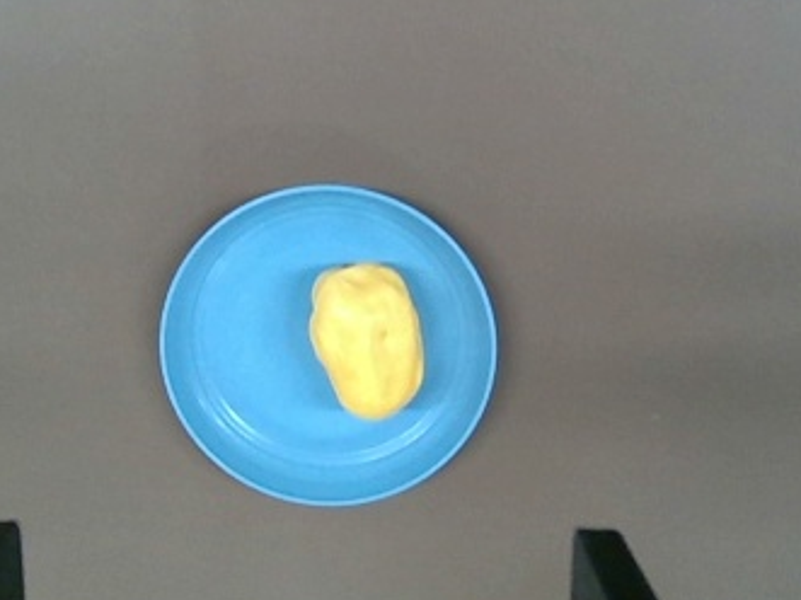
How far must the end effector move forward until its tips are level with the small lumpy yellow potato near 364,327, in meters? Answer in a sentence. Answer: The gripper's remaining advance to be level with the small lumpy yellow potato near 364,327 is 0.346 m.
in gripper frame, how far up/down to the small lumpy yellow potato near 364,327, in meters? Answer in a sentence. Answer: For the arm to point straight at the small lumpy yellow potato near 364,327, its up/down shift in the gripper's own frame is 0.045 m down.
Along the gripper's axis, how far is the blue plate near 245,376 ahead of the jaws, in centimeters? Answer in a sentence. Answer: Measured along the approach axis, the fingertips are short of the blue plate near 245,376 by 39.9 cm.
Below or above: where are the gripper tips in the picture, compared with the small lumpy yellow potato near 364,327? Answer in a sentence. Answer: The gripper tips appear below the small lumpy yellow potato near 364,327 in the picture.
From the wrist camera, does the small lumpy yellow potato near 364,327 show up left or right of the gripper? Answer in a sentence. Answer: The small lumpy yellow potato near 364,327 is positioned to the gripper's right.
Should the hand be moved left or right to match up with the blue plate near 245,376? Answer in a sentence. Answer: To center on the blue plate near 245,376, the arm must translate left.
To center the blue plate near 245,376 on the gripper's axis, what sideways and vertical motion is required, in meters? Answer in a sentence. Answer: To line the gripper up with the blue plate near 245,376 in its own frame, it should move 0.059 m left and 0.088 m down.
